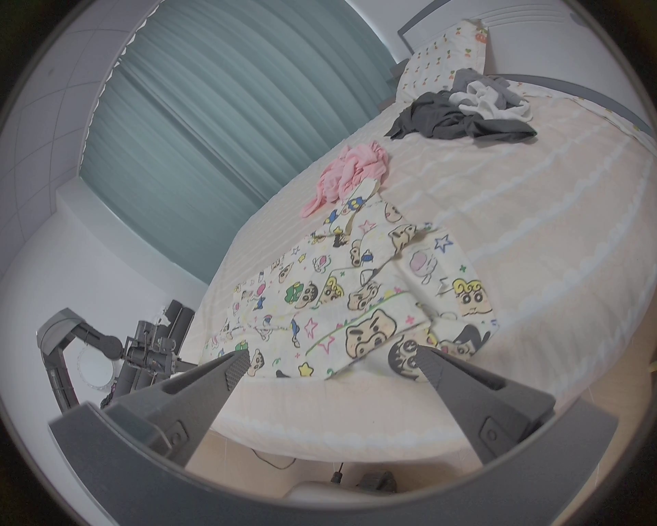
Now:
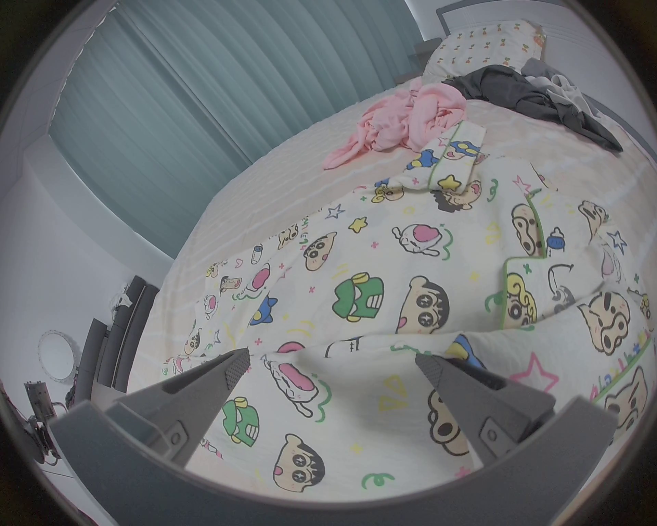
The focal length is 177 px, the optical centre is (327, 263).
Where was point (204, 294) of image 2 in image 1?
[233, 302]
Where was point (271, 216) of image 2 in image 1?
[271, 252]
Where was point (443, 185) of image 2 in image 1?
[335, 232]
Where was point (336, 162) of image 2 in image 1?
[306, 213]
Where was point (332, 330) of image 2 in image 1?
[283, 308]
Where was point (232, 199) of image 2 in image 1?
[250, 235]
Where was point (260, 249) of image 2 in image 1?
[262, 273]
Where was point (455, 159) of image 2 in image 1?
[345, 214]
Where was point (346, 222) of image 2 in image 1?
[298, 257]
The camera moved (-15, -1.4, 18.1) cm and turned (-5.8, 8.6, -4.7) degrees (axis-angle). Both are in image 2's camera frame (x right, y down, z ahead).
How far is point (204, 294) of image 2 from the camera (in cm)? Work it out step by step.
Match in image 1: (233, 302)
Lens distortion: too large to triangulate
Depth ≈ 31.1 cm
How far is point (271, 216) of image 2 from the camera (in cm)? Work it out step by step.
Match in image 1: (271, 252)
Lens distortion: small
With the camera's turn undone = (271, 252) rotated by (5.8, -8.6, 4.7) degrees = (241, 226)
Disparity in x = 241 - 271 = -30 px
Pixels from centre = 241 - 327 = -86 px
Depth = (focal length * move right - pixels from centre * move ahead) / disparity = (177 * (-15) - (-86) * 18.1) / (-30) = (-2655 - (-1556.6)) / (-30) = -1098.4 / (-30) = 36.6 cm
